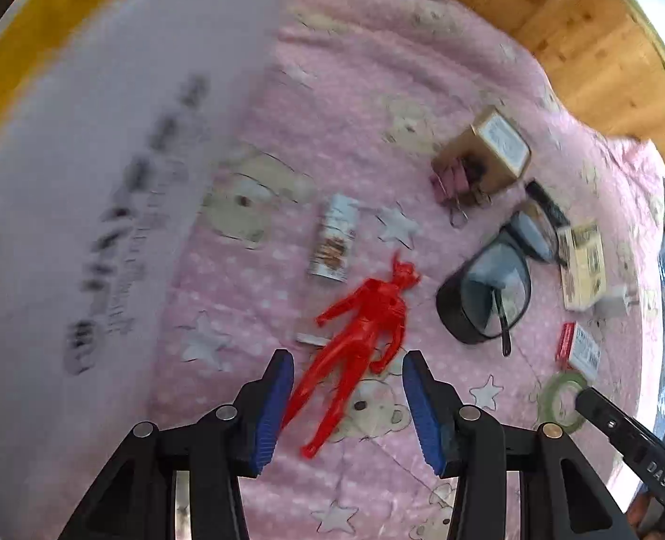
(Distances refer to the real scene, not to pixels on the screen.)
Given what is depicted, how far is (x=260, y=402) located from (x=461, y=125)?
23.8cm

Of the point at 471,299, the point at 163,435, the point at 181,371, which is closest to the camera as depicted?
the point at 163,435

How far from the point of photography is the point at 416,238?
17.1cm

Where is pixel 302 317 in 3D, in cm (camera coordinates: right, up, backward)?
(-1.5, -2.4, -14.7)

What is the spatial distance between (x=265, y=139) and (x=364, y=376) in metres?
0.15

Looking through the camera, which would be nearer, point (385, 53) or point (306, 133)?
point (306, 133)

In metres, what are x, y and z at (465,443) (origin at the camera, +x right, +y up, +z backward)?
(0.036, -0.047, -0.063)

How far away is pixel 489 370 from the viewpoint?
6.55 inches

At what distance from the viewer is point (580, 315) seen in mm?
205

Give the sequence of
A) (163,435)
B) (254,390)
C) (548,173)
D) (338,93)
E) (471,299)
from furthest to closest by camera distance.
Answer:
(548,173) > (338,93) > (471,299) > (254,390) > (163,435)

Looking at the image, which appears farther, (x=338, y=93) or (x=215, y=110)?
(x=338, y=93)

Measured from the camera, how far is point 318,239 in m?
0.16

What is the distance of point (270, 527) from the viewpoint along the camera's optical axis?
11.6cm

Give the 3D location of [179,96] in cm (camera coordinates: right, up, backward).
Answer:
(-5.0, 5.6, -7.3)

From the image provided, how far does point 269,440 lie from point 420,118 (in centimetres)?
22.0

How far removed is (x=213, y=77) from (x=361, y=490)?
216mm

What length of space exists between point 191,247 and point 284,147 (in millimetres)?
79

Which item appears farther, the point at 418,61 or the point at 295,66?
the point at 418,61

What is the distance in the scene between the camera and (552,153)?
0.23 m

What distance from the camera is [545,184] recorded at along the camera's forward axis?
0.720ft

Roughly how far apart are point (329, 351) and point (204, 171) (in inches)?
4.22

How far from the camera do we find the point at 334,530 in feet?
0.40

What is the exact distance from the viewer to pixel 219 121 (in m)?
0.12
